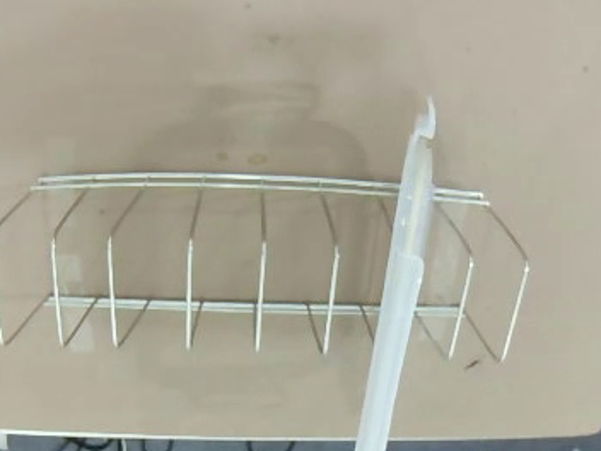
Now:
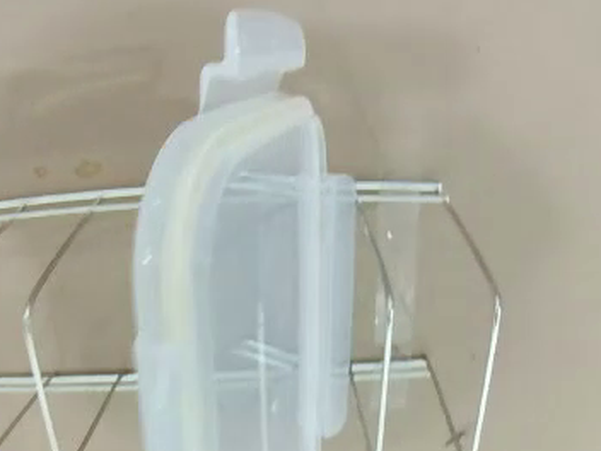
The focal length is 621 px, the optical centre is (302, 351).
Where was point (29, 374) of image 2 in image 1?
[184, 300]
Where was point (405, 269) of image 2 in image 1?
[453, 245]
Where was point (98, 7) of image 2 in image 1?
[279, 51]
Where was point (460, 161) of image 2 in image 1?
[494, 180]
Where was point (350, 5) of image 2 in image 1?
[441, 76]
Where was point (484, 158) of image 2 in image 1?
[509, 179]
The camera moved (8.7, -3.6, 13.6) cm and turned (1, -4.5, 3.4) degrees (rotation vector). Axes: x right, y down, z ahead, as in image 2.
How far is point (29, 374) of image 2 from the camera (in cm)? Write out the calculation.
Same point in image 1: (184, 300)
Lens distortion: too large to triangulate
Depth by eye ≈ 29.6 cm
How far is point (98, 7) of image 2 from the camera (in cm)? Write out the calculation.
Same point in image 1: (279, 51)
Lens distortion: too large to triangulate
Depth by eye ≈ 21.9 cm
